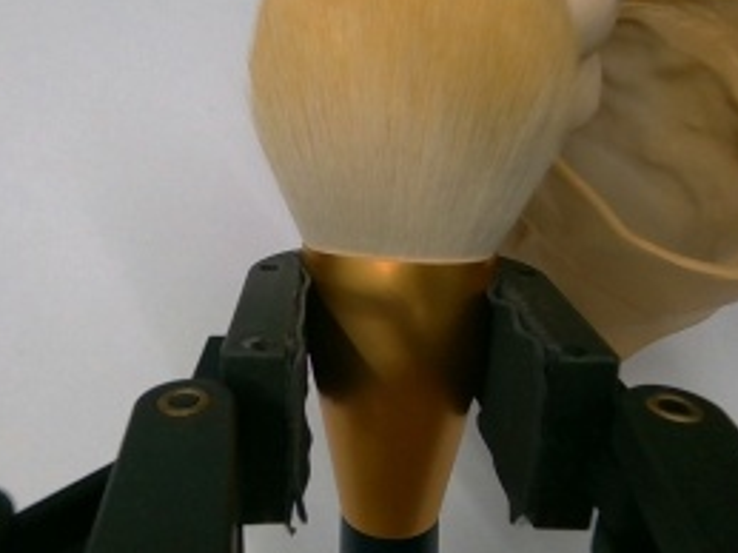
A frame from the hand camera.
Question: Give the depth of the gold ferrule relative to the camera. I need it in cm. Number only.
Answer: 8

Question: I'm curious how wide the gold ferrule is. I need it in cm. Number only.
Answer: 2

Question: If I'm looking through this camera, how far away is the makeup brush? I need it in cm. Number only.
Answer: 7

